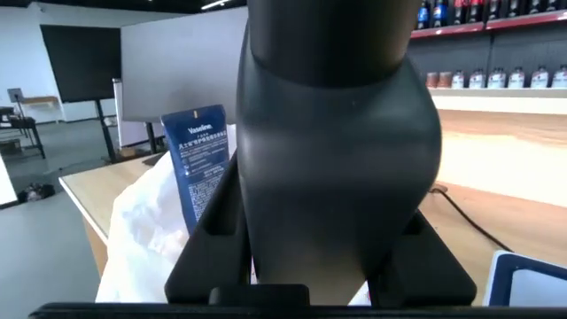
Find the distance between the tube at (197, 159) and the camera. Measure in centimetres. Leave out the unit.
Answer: 33.9
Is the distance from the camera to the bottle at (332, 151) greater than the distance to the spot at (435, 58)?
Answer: No
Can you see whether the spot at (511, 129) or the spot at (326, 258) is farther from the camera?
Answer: spot at (511, 129)
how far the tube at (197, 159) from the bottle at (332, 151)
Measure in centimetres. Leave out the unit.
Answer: 30.6
